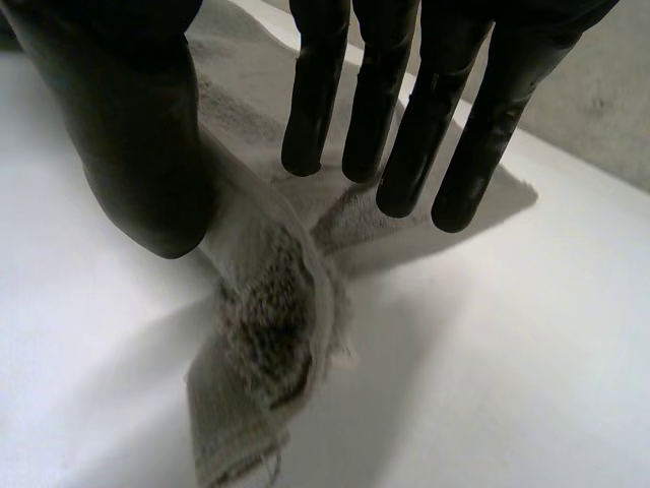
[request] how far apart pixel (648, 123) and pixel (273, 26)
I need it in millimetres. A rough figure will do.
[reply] approx 578 millimetres
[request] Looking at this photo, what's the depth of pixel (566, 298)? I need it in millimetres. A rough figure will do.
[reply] Close to 245 millimetres.
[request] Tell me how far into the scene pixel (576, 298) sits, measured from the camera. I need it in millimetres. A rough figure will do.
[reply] It's 249 millimetres away.
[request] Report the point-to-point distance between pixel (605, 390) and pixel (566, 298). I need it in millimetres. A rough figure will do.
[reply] ~69 millimetres
